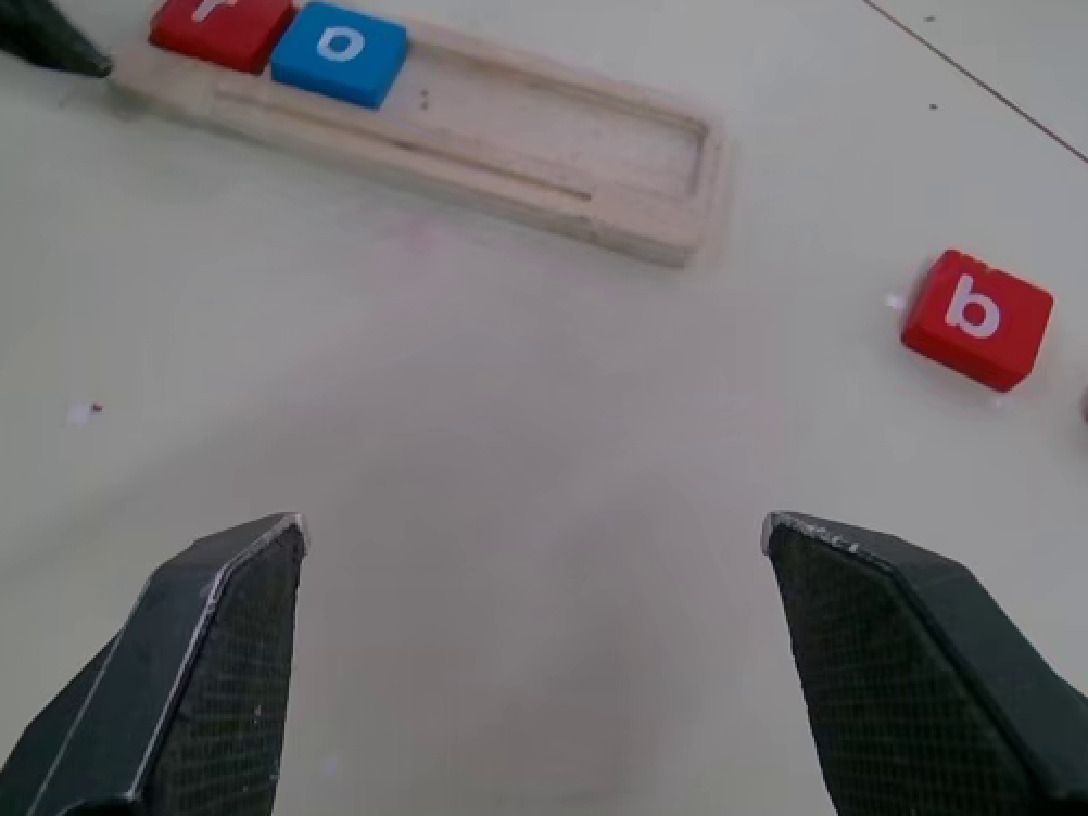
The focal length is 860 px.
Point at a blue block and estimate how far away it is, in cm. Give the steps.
Position in the image: (342, 53)
Edges: (284, 37), (399, 70)
Span in pixels = √((399 − 284)² + (70 − 37)²) = 120 px
Real span ≈ 3.3 cm
Depth = focal length × real span / span in pixels = 860 × 3.3 / 120 = 23.6 cm
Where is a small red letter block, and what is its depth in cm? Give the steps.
Position in the image: (980, 322)
Edges: (921, 294), (1039, 349)
Span in pixels = √((1039 − 921)² + (349 − 294)²) = 130 px
Real span ≈ 3.0 cm
Depth = focal length × real span / span in pixels = 860 × 3.0 / 130 = 19.8 cm
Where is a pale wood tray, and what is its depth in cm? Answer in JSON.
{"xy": [511, 133], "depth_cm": 23.3}
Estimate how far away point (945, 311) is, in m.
0.207
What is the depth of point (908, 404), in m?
0.199
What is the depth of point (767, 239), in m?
0.220
